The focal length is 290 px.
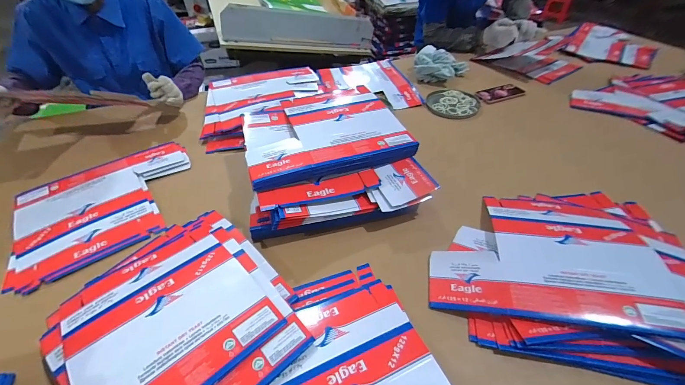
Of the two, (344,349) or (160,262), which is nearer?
(344,349)

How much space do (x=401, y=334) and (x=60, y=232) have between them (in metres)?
0.680

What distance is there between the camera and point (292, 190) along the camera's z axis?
0.560 metres

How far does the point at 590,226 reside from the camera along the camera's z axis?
1.781 feet

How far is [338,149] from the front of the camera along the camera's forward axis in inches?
23.53

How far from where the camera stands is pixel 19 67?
850 millimetres

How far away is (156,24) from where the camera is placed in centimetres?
94.0

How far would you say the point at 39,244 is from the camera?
0.568 meters

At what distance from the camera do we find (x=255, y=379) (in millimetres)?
380

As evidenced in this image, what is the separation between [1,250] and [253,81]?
2.352ft

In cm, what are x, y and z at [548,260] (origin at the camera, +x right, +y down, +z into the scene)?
(33.6, 11.1, 48.1)

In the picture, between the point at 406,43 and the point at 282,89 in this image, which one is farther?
the point at 406,43

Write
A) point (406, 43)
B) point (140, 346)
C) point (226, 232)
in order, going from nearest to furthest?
1. point (140, 346)
2. point (226, 232)
3. point (406, 43)

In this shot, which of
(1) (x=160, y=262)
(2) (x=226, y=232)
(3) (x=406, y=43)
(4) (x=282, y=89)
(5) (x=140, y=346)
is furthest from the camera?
(3) (x=406, y=43)

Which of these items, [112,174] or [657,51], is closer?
[112,174]

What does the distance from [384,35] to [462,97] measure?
165.1 cm

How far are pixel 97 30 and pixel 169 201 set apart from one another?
64.4 centimetres

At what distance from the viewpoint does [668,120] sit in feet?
2.902

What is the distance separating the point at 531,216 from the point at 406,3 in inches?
78.83

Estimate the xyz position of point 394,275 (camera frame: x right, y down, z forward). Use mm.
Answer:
(91, 147, 520)

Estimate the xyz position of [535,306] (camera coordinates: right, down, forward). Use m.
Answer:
(0.292, 0.173, 0.445)

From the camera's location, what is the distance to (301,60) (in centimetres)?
243.6

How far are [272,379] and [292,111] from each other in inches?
21.21
